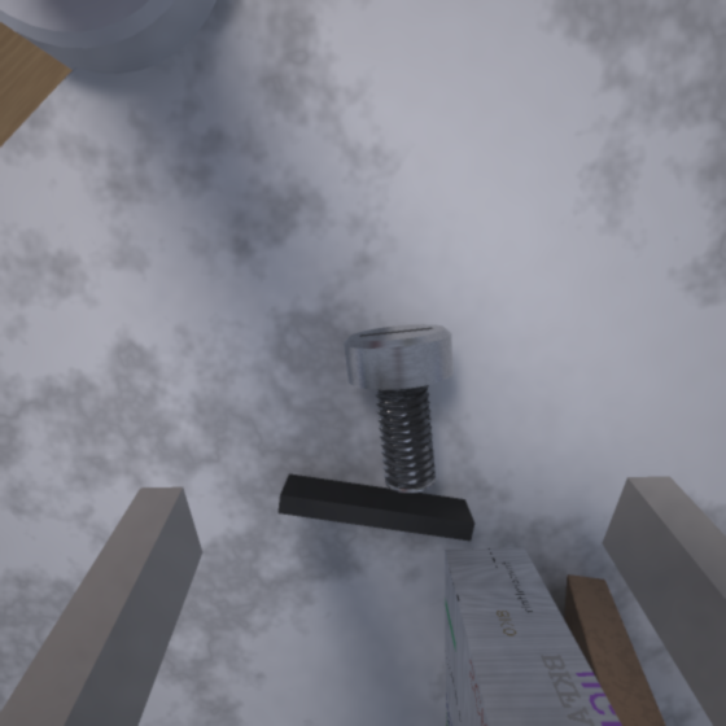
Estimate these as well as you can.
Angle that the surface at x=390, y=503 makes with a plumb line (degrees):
0°
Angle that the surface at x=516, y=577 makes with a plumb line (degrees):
0°
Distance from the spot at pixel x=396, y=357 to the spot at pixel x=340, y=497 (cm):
7.0 cm
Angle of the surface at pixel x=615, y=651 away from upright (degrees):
0°
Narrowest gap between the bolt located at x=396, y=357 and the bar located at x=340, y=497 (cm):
1.2 cm
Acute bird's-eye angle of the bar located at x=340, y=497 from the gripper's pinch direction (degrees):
9°
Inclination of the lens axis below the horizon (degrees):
78°
